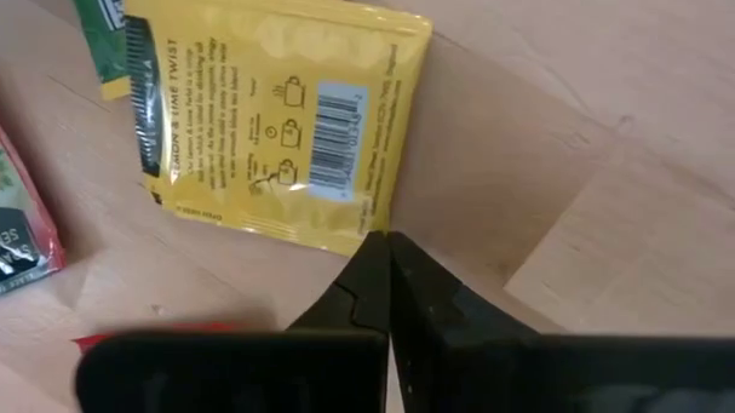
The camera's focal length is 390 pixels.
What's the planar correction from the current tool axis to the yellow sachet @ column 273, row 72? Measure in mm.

28 millimetres to the left, 50 millimetres up

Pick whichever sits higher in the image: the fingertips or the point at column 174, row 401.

The fingertips

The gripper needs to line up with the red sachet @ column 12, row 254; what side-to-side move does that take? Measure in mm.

126 millimetres to the left

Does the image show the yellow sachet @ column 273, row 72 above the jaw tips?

Yes

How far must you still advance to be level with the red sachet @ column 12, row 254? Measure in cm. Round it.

Around 2 centimetres

